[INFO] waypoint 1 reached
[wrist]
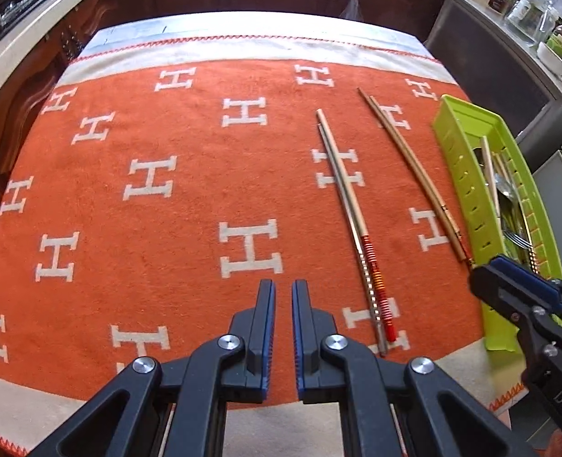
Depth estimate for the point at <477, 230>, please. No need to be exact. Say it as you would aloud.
Two hundred thirty-one millimetres.
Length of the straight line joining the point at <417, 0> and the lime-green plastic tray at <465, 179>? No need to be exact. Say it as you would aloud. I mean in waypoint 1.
Nine hundred forty-two millimetres.
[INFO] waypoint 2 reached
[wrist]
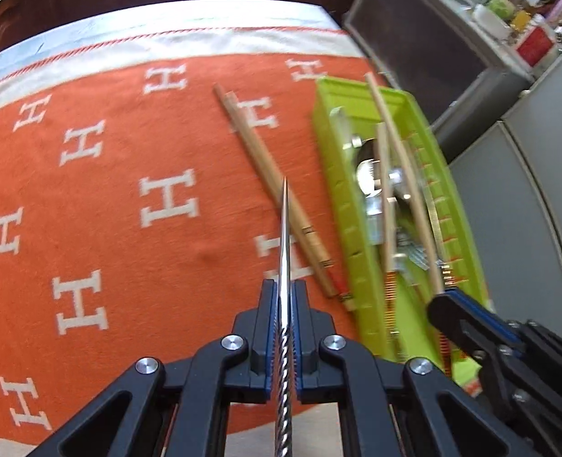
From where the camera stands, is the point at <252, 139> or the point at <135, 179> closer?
The point at <135, 179>.
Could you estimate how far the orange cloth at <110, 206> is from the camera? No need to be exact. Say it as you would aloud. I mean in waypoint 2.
Two hundred one millimetres.
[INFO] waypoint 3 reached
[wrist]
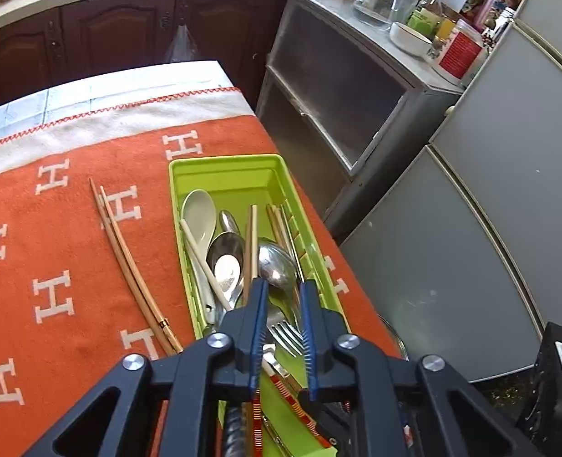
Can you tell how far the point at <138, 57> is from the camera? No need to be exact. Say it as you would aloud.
Six hundred ninety-eight millimetres.
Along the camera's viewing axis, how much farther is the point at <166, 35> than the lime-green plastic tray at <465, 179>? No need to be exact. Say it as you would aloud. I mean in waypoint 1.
Ninety-eight millimetres.
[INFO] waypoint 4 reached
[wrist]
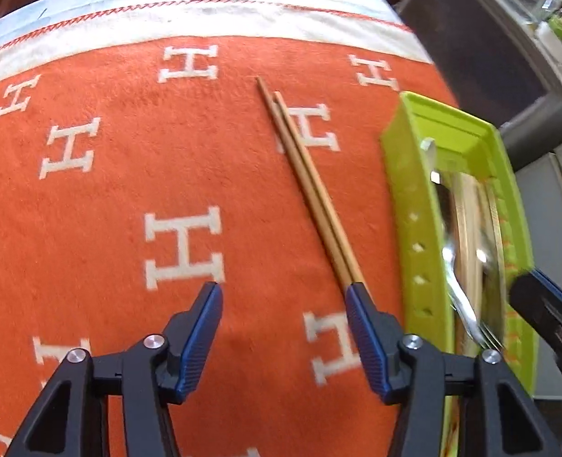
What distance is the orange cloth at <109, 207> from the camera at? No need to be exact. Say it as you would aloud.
One hundred fifty millimetres.
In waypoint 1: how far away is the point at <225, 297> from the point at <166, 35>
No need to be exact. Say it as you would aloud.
Four hundred fifteen millimetres.
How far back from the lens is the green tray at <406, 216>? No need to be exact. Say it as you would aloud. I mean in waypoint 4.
One hundred seventy-nine millimetres.
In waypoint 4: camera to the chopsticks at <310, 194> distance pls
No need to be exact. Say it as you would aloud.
One hundred seventy-nine millimetres.
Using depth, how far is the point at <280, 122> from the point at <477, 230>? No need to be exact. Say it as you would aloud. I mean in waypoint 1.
Two hundred thirty-two millimetres.
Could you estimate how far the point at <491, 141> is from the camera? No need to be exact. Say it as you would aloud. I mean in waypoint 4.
One hundred ninety-nine millimetres.
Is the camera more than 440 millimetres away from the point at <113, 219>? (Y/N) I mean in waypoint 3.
N.
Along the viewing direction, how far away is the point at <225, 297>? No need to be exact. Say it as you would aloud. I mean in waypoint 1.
One hundred ninety-seven millimetres.
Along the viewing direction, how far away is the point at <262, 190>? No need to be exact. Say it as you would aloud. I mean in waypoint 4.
One hundred seventy-six millimetres.
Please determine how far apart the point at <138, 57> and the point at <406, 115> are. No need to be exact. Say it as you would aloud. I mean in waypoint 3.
Eight hundred twenty millimetres.
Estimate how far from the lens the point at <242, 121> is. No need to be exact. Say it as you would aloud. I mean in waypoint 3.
Three hundred seventy-eight millimetres.
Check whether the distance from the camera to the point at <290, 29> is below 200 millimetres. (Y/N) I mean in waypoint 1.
N.
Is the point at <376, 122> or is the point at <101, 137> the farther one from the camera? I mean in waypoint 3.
The point at <376, 122>.
